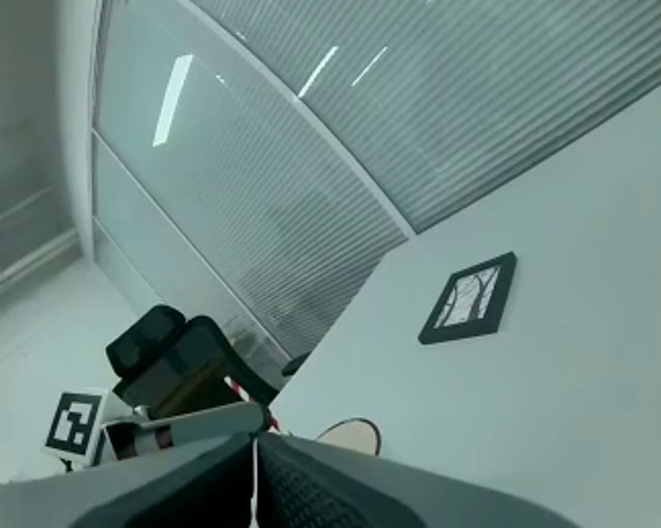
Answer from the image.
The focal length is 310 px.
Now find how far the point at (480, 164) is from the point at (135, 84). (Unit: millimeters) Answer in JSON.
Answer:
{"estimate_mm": 1462}
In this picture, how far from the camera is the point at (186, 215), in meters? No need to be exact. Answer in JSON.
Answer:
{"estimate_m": 1.51}
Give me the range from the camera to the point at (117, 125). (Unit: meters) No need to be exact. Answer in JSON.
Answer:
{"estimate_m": 1.39}
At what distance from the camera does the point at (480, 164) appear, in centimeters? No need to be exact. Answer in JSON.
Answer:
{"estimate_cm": 79}
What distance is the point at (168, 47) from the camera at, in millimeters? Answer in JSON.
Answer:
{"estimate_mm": 981}
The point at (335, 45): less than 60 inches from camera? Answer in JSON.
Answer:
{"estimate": true}
